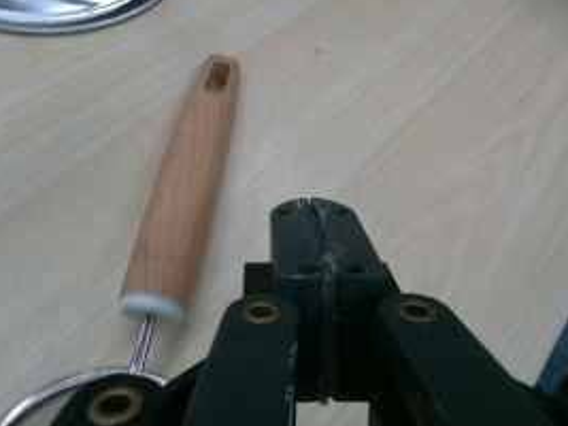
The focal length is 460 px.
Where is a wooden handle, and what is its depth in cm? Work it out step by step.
Location: (184, 182)
Edges: (156, 177), (218, 194)
Span in the image = √((218 - 156)² + (194 - 177)²) = 64 px
Physical span ≈ 2.4 cm
Depth = focal length · physical span / span in the image = 460 · 2.4 / 64 = 17.2 cm
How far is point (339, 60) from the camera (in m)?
0.240
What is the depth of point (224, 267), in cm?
17.8
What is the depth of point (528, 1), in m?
0.300
